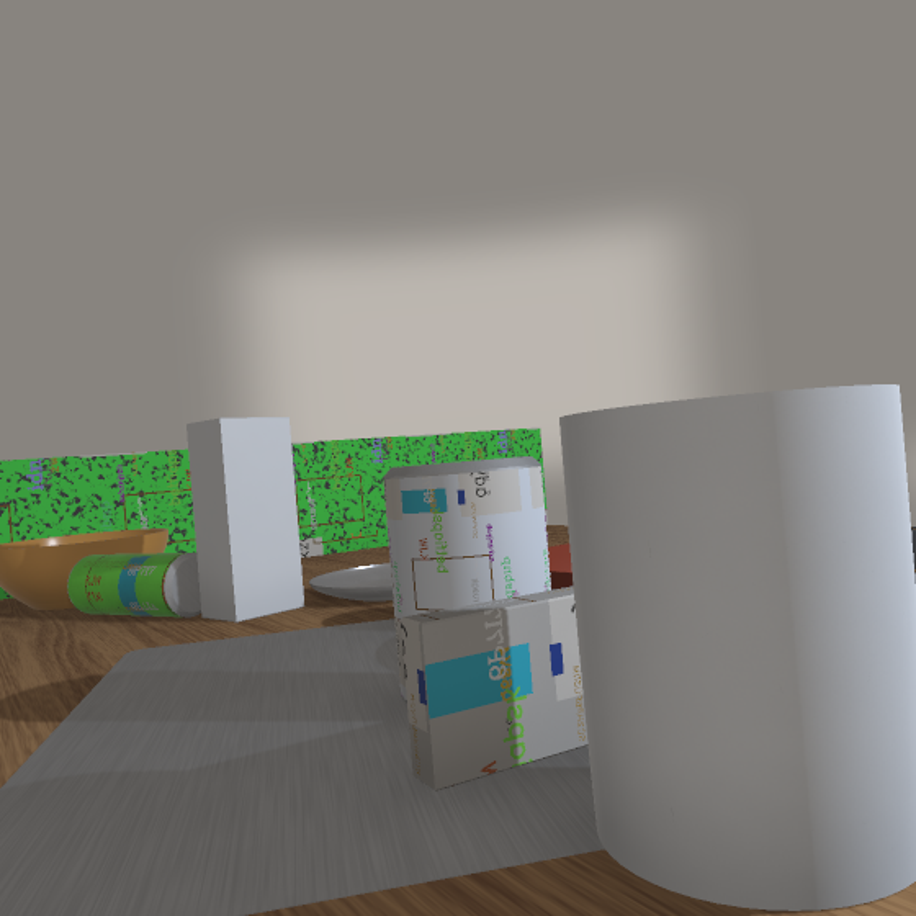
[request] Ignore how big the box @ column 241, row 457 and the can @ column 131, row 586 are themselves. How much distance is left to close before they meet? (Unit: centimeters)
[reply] 1.0 centimeters
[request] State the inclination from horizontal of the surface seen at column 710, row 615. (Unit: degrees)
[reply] 90 degrees
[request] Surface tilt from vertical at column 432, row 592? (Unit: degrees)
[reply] 0 degrees
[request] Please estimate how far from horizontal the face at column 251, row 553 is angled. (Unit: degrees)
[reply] 90 degrees
